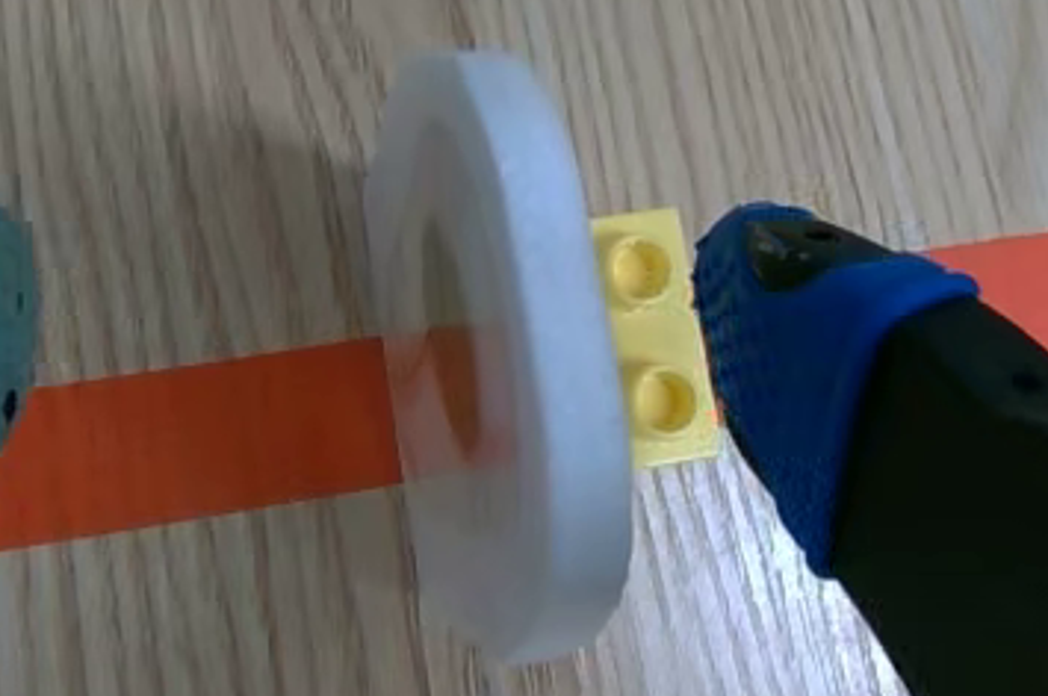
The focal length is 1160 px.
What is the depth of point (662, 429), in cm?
14.0
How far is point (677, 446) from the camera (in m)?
0.14
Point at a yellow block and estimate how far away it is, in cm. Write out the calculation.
Pixel: (645, 266)
Edge pixels: (636, 215), (679, 461)
Span in the image = sqrt((679 - 636)^2 + (461 - 215)^2) = 250 px
Physical span ≈ 3.1 cm
Distance = focal length * physical span / span in the image = 1160 * 3.1 / 250 = 14.4 cm
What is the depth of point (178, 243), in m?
0.16
